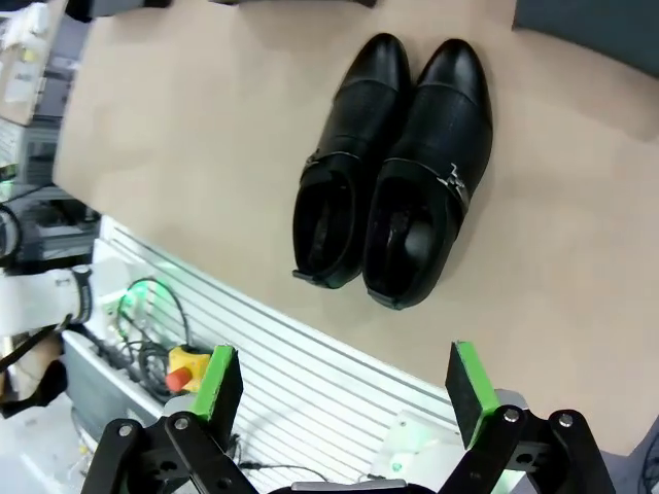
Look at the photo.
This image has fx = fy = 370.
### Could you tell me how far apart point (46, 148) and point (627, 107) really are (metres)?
1.984 m.

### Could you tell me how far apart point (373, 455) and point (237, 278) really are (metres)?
0.381 m.

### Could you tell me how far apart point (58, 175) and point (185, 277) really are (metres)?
0.419 m.

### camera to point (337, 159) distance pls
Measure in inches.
12.1 in.

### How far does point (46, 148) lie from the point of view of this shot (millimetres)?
1335 mm.

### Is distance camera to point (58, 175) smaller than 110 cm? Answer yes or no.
Yes.

